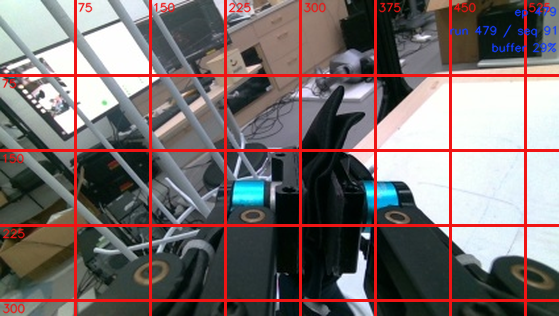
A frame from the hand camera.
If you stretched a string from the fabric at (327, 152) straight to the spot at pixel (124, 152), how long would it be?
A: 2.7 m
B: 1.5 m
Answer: A
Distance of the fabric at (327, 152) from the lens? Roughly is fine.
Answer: 0.1 m
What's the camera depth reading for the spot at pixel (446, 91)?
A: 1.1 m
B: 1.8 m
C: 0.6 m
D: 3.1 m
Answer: C
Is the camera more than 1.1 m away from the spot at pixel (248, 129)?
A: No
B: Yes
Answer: B
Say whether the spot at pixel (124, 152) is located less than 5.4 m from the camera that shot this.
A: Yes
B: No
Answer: A
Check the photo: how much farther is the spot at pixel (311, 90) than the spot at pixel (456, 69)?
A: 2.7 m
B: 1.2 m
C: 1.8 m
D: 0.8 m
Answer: D
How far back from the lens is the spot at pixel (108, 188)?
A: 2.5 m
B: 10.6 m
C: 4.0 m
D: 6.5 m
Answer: A
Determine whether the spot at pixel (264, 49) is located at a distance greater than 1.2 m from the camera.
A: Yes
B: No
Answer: A
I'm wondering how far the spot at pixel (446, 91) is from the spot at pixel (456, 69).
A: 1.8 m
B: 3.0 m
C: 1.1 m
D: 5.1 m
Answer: A
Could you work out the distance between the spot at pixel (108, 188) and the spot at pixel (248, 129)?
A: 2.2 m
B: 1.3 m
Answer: B
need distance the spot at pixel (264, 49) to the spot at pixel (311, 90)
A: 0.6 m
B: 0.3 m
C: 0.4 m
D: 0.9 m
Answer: A
